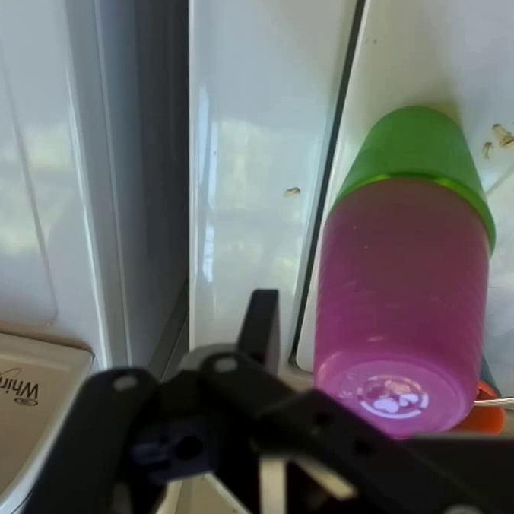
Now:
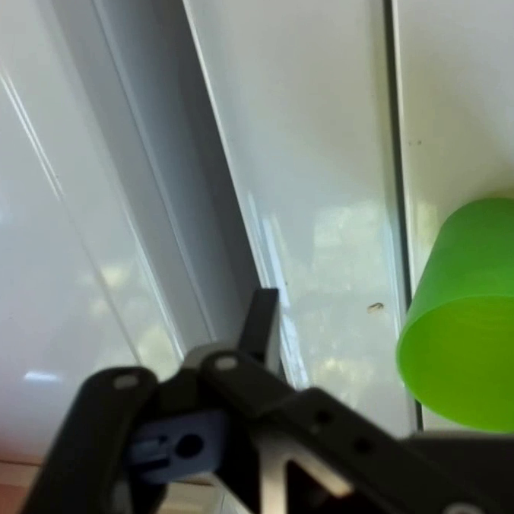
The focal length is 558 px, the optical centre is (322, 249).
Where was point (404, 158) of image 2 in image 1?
[358, 53]
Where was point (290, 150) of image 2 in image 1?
[254, 17]
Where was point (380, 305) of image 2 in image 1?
[297, 190]
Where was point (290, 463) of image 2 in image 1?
on the gripper
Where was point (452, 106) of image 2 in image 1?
[412, 14]
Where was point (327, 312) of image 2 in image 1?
[247, 189]
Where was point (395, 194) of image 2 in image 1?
[340, 86]
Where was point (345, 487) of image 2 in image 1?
on the gripper
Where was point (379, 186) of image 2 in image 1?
[328, 74]
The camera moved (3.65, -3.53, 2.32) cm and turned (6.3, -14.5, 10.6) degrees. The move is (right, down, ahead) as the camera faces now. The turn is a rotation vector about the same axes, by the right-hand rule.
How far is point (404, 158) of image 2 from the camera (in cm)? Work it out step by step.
In image 1: (358, 53)
Lens distortion: small
Corrected for the turn = (358, 53) rotated by (-6.3, 14.5, -10.6) degrees = (469, 97)
Parallax in x = 469 - 404 = 65 px
Pixels from centre = 469 - 322 = 147 px
Depth = (focal length * move right - pixels from centre * move ahead) / parallax = (558 * 3.65 - 147 * 2.32) / 65 = (2036.7 - 341.04) / 65 = 1695.66 / 65 = 26.1 cm
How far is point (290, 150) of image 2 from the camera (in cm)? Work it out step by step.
In image 1: (254, 17)
Lens distortion: small
Corrected for the turn = (254, 17) rotated by (-6.3, 14.5, -10.6) degrees = (361, 90)
Parallax in x = 361 - 290 = 71 px
Pixels from centre = 361 - 322 = 39 px
Depth = (focal length * move right - pixels from centre * move ahead) / parallax = (558 * 3.65 - 39 * 2.32) / 71 = (2036.7 - 90.48) / 71 = 1946.22 / 71 = 27.4 cm
